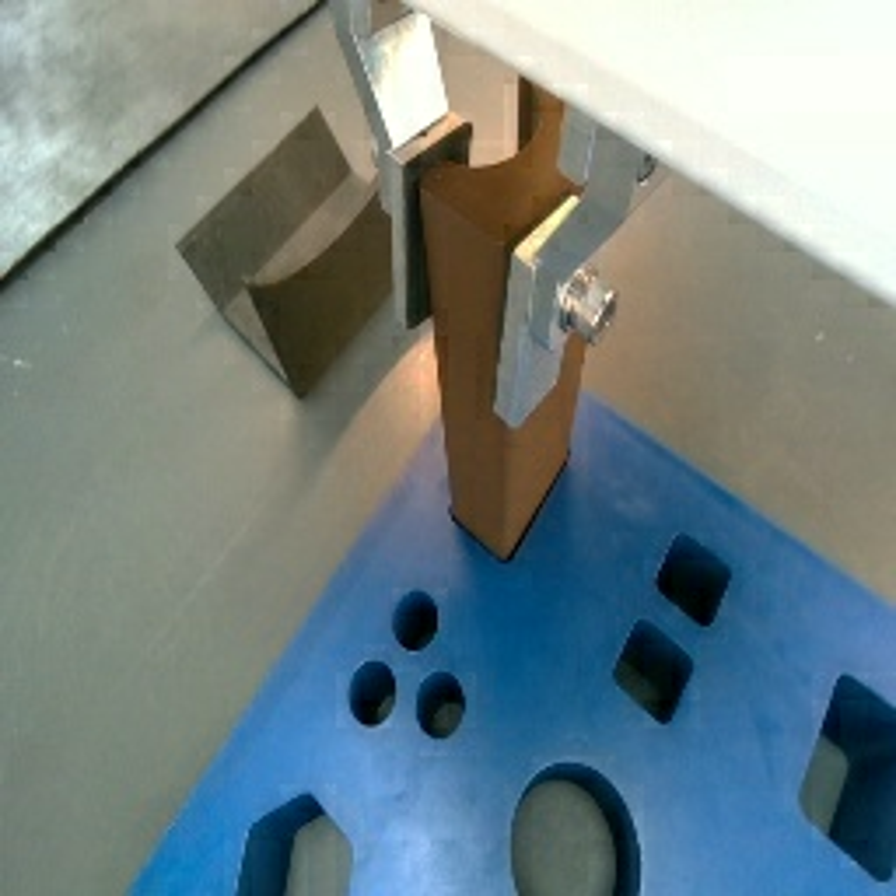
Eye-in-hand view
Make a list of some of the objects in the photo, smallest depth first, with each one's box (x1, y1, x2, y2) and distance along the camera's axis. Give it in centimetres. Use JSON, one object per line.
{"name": "brown arch block", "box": [424, 102, 584, 560], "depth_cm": 12.6}
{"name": "blue board with holes", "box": [133, 399, 896, 896], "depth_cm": 19.7}

